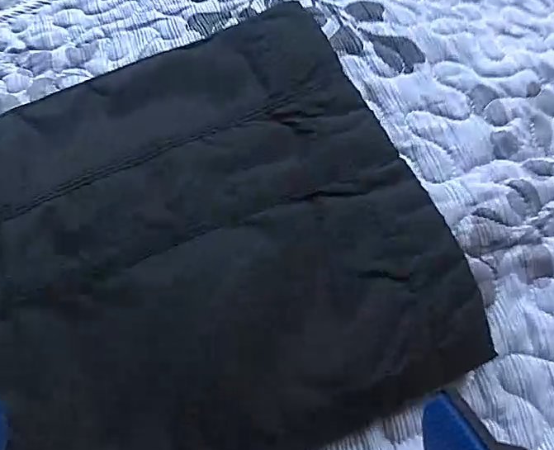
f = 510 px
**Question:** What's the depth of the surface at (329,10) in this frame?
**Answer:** ~10.6 inches

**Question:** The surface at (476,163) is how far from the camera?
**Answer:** ~8.8 inches

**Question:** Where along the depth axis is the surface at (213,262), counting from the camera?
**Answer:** ~7.8 inches

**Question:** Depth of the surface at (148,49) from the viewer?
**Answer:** ~10.4 inches

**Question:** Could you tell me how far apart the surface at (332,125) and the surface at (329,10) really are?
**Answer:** ~3.5 inches

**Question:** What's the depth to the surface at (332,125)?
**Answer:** ~8.8 inches

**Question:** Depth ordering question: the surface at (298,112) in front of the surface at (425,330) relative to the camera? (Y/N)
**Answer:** N

